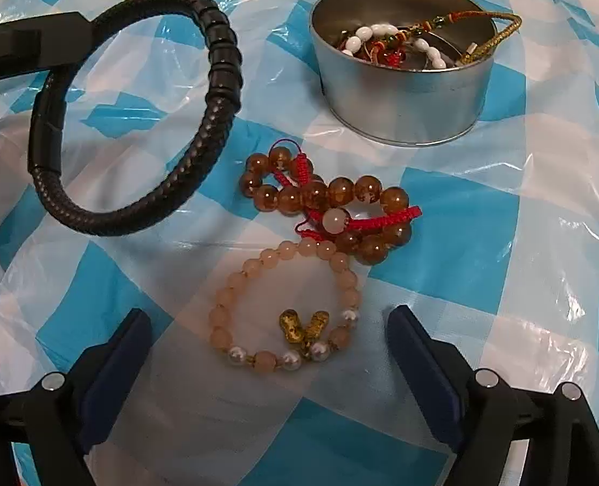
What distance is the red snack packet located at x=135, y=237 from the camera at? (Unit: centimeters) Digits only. No red snack packet visible.
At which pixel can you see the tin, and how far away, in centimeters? x=402, y=95, 13.0 cm
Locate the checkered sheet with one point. x=510, y=273
